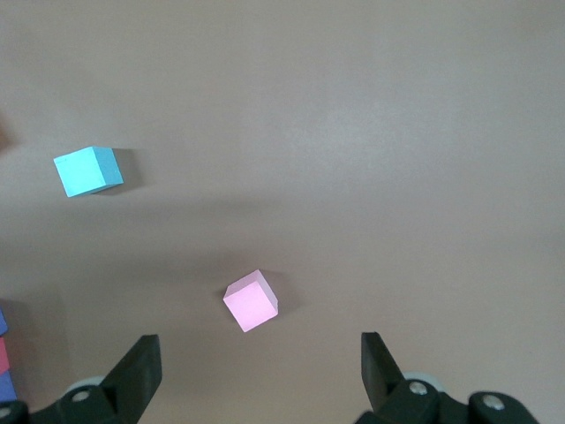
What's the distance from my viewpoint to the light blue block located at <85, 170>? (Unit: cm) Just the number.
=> 48.8
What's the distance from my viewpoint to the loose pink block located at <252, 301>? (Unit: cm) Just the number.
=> 50.4
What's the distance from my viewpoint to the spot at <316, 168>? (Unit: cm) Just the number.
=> 54.7
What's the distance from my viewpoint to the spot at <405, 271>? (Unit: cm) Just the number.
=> 56.6
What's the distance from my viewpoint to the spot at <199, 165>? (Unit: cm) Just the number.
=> 54.9
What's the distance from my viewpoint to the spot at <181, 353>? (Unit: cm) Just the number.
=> 59.0
